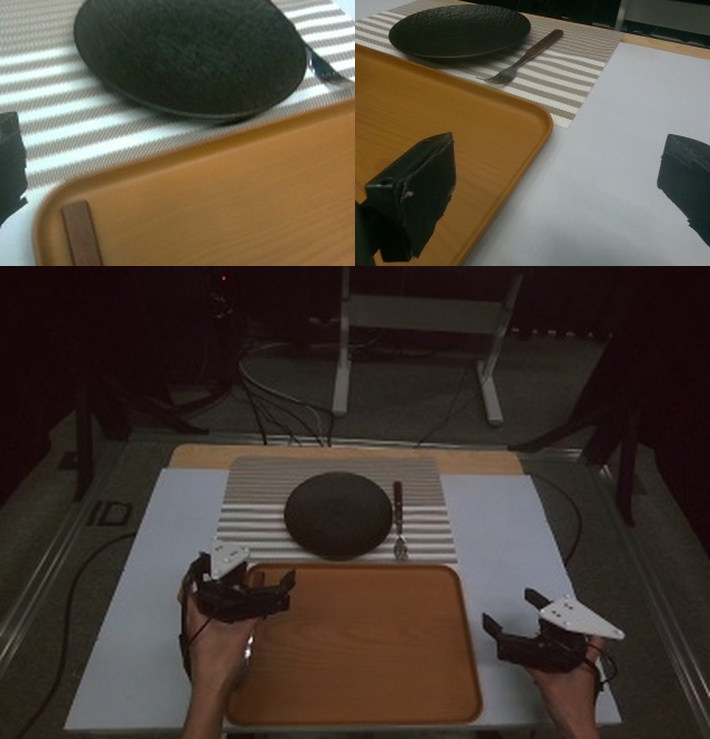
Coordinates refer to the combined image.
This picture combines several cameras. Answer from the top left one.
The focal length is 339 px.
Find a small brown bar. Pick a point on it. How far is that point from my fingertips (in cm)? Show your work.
Where the fingertips would meet: pixel (187, 136), depth: about 11.4 cm
Small brown bar: pixel (86, 249), depth: about 18.3 cm
Ahead = object depth - fingertip depth = 18.3 - 11.4 = 6.9 cm
Right of the fingertips: about -4.9 cm
Down from the fingertips: about 6.6 cm
Distance = sqrt(ahead^2 + right^2 + down^2) = sqrt(6.9^2 + (-4.9)^2 + 6.6^2) = 10.7 cm
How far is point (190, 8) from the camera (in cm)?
35.0
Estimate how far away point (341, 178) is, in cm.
24.3
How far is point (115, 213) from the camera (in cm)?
20.6
